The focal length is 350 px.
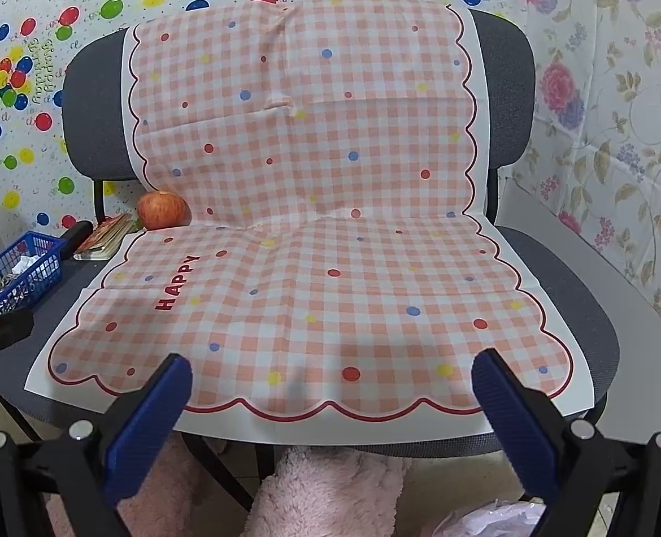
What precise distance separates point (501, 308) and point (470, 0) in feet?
2.146

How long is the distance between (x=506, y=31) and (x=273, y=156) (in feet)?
1.433

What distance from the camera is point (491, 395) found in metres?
0.092

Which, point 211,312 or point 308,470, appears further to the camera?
point 211,312

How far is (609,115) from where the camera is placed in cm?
43.9

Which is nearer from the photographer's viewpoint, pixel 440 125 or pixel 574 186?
pixel 440 125

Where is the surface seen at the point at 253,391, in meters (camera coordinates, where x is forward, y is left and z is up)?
(0.279, 0.065, -0.105)

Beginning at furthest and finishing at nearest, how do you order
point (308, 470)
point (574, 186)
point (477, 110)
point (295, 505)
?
point (574, 186), point (477, 110), point (308, 470), point (295, 505)

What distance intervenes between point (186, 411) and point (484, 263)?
0.386 metres

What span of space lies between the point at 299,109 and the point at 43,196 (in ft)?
2.241

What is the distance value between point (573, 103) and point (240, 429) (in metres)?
0.783

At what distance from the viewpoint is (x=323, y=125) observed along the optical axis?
0.479m

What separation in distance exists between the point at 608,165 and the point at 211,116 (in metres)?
0.699

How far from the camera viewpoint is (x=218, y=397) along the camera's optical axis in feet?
0.898

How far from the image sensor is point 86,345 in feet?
1.000

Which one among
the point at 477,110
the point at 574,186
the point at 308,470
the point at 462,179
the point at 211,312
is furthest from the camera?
the point at 574,186

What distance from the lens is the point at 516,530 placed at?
311 millimetres

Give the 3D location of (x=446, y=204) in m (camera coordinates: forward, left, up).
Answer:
(0.544, -0.190, 0.104)

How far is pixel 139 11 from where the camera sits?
0.454 meters

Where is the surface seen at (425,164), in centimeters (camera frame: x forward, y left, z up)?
(51.2, -14.8, 16.2)

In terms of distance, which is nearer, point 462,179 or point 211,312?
point 211,312

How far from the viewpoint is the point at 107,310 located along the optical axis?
35.2 centimetres

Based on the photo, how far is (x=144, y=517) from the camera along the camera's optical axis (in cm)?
23.0
